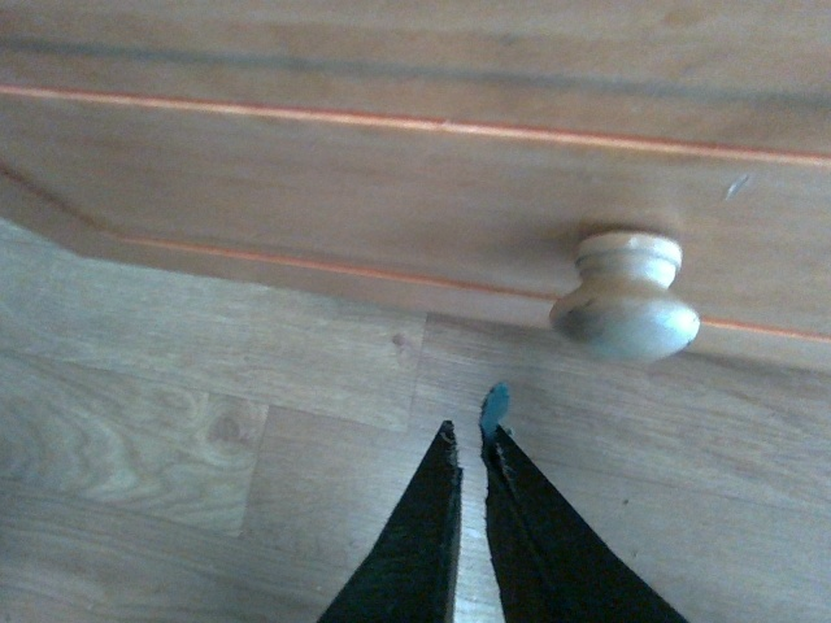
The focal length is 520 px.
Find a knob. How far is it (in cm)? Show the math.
Pixel: (625, 314)
Opposite edges: (623, 359), (629, 231)
Size in the image = sqrt((629 - 623)^2 + (359 - 231)^2) = 128 px
True size ≈ 2.1 cm
Depth = focal length * true size / size in the image = 520 * 2.1 / 128 = 8.5 cm
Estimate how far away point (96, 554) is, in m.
0.430
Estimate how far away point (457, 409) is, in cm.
42.3
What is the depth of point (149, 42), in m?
0.069
